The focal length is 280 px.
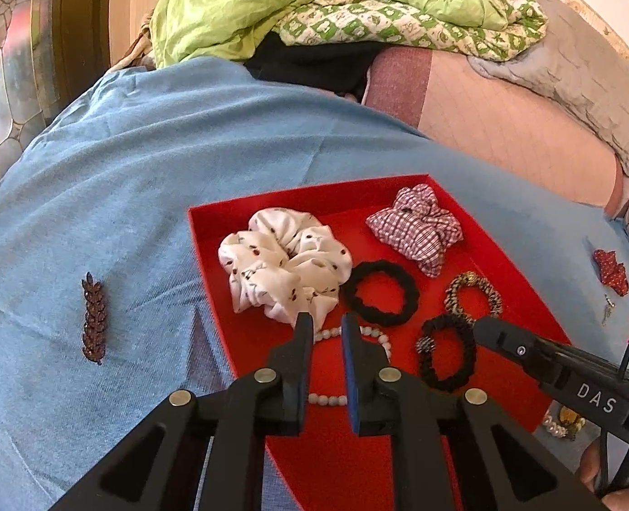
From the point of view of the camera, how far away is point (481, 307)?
0.670 ft

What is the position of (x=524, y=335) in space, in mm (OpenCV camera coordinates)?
(118, 46, 119)

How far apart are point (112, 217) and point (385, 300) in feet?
0.770

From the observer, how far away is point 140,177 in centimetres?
22.1

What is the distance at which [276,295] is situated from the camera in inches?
5.35

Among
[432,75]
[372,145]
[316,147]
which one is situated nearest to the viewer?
[316,147]

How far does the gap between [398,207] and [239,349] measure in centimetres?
17.5

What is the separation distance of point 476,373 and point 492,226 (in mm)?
206

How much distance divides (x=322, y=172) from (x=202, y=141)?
0.142 metres

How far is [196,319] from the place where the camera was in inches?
6.39

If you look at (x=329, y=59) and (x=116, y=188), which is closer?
(x=116, y=188)

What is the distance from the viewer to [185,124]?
287 millimetres

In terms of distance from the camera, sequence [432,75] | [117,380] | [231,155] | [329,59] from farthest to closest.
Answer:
[329,59] > [432,75] > [231,155] > [117,380]

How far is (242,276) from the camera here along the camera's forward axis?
139mm

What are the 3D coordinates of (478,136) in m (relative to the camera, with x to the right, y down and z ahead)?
(0.319, -0.233, 0.441)

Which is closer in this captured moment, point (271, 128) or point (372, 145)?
point (271, 128)

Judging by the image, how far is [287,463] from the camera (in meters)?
0.117

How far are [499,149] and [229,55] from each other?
1.819 ft

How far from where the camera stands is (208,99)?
0.321 meters

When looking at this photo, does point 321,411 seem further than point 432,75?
No

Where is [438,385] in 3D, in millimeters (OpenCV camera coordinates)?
(78, 84, 152)

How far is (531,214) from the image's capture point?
1.108 feet

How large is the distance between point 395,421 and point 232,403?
44mm
